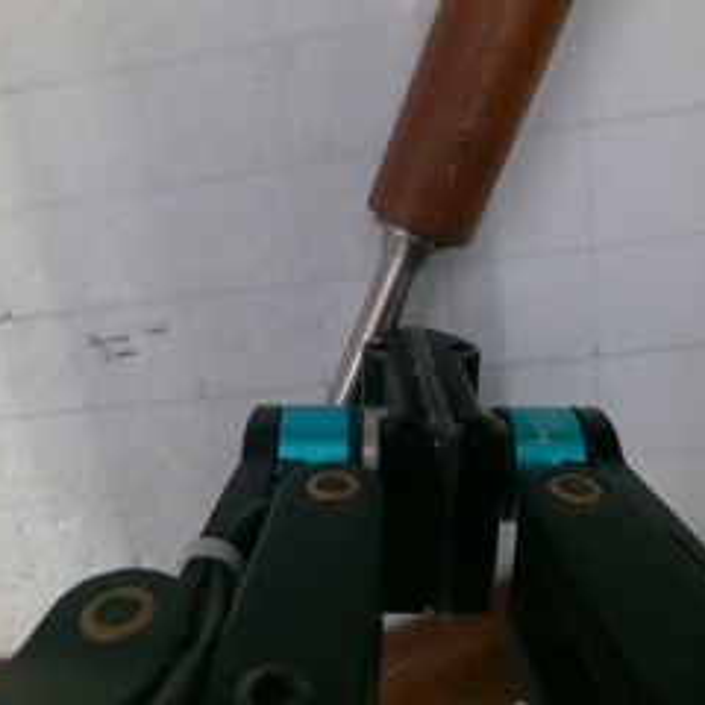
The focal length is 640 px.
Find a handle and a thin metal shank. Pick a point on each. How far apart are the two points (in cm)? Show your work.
Handle: at (492, 36), depth ~ 8.3 cm
Thin metal shank: at (406, 251), depth ~ 10.1 cm
Offset in the image plane ~ 2.7 cm
Depth offset = 10.1 - 8.3 = 1.8 cm
Distance = sqrt(offset in the image plane**2 + depth offset**2) = sqrt(2.7**2 + 1.8**2) = 3.2 cm
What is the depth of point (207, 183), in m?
0.109
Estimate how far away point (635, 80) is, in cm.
9.9
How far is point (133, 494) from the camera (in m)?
0.130
